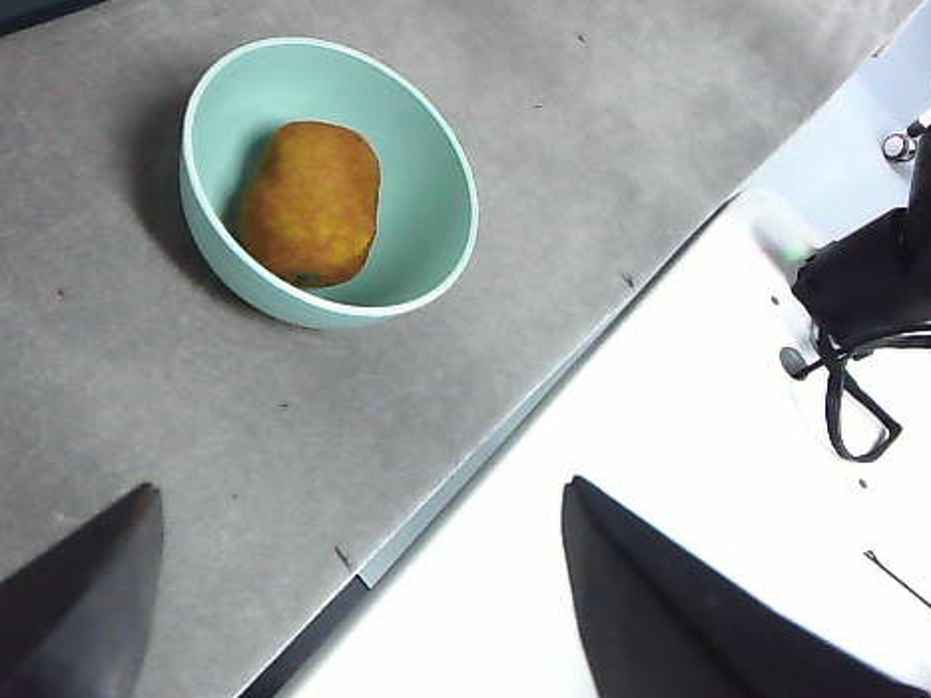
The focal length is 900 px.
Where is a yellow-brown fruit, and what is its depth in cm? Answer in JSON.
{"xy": [308, 200], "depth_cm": 33.8}
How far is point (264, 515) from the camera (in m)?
0.327
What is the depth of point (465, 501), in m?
0.366
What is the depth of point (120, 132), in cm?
37.1
